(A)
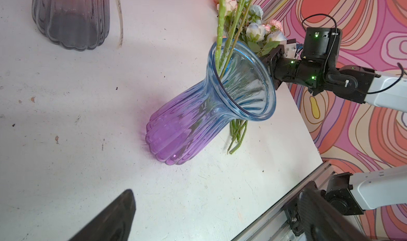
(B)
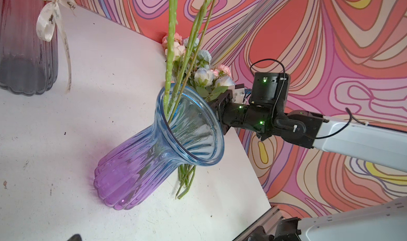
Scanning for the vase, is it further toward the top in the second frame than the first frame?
no
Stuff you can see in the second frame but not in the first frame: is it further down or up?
up
